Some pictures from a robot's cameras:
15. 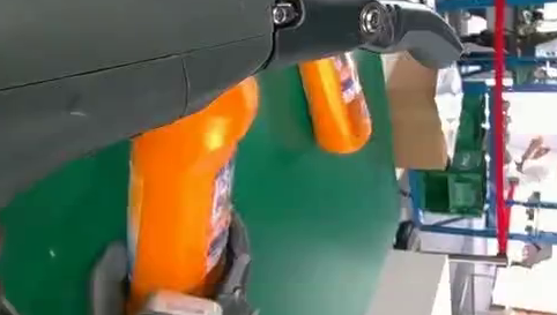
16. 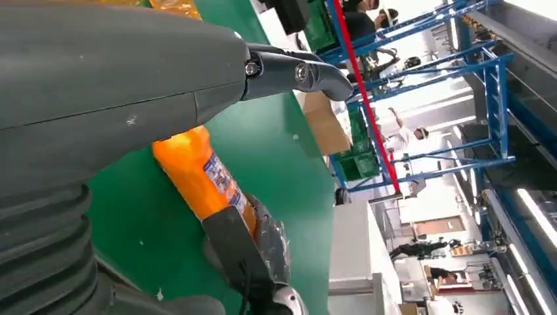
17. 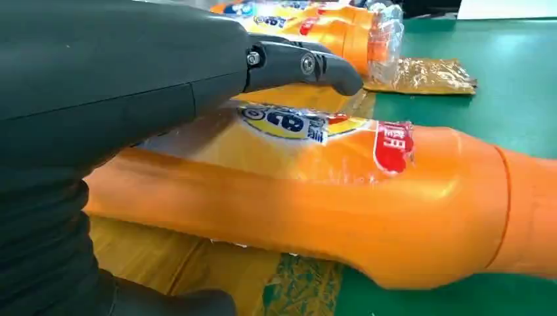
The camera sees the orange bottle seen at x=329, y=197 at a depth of 5.2 in.
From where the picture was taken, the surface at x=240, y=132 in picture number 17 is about 5.6 in away.
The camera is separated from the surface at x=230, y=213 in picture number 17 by 5.6 in.
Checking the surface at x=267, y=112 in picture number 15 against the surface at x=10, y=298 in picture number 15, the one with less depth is the surface at x=10, y=298 in picture number 15.
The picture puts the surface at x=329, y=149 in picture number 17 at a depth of 5.3 in.
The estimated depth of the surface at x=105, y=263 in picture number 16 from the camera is 12.1 in.
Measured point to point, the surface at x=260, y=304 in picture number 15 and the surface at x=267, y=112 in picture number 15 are 10.0 in apart.
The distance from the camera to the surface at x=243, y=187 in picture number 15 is 23.9 in.
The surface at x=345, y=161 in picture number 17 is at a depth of 5.2 in.
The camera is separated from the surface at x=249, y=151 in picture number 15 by 24.0 in.
